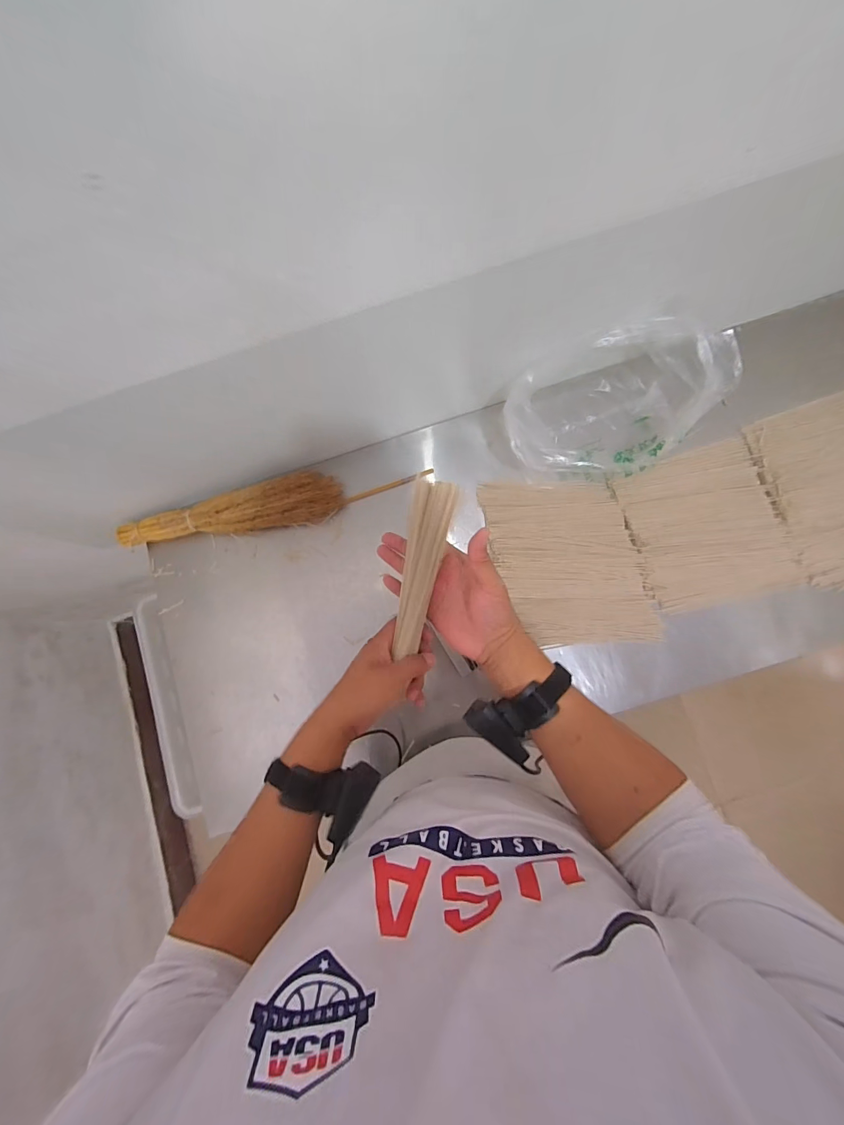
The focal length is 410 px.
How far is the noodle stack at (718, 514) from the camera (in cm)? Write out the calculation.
Edge pixels: (680, 454), (730, 599)
Actual span ≈ 27.0 cm
Span in pixels = sqrt((730 - 680)^2 + (599 - 454)^2) = 153 px
Distance from the camera = focal length * actual span / span in pixels = 410 * 27.0 / 153 = 72.4 cm
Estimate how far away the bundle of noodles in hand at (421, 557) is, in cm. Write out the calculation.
Edge pixels: (435, 481), (400, 660)
Actual span ≈ 19.2 cm
Span in pixels = sqrt((435 - 400)^2 + (660 - 481)^2) = 182 px
Distance from the camera = focal length * actual span / span in pixels = 410 * 19.2 / 182 = 43.3 cm
